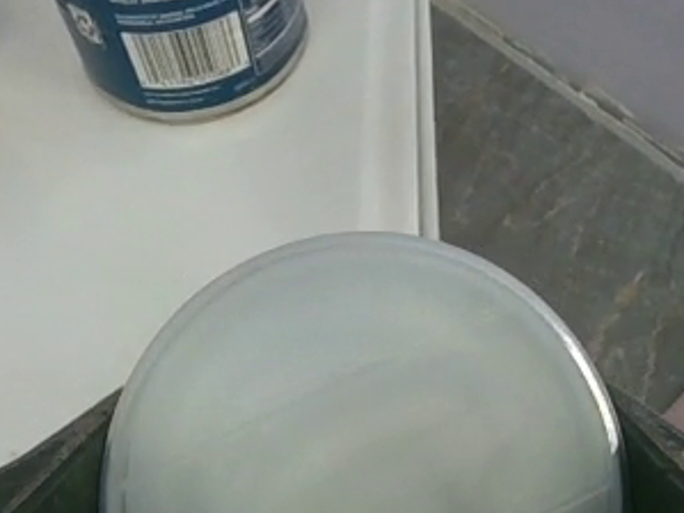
What is the direct line distance between the spot at pixel [321, 498] and the spot at pixel [74, 250] (centimetres)? Answer in JSON. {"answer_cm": 20.3}
Would you say the spot at pixel [460, 104] or the spot at pixel [321, 498] is farther from the camera? Answer in JSON. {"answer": "spot at pixel [460, 104]"}
camera to the spot at pixel [104, 266] distance pls
In centimetres, please. Answer in JSON. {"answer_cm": 28.6}
Which has more distance from the camera: the spot at pixel [600, 150] or the spot at pixel [85, 188]? Answer in JSON. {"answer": "spot at pixel [600, 150]"}
